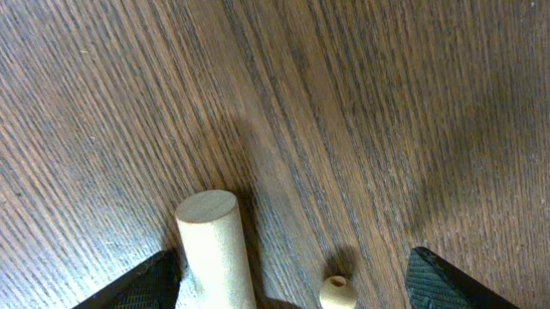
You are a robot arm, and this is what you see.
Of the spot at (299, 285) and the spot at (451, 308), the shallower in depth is the spot at (451, 308).
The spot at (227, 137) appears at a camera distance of 3.5 in.
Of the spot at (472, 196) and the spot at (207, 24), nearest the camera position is the spot at (207, 24).
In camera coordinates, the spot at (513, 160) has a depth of 3.9 in.
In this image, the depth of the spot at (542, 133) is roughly 3.8 in.
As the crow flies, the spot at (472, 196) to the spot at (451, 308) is 1.8 in.
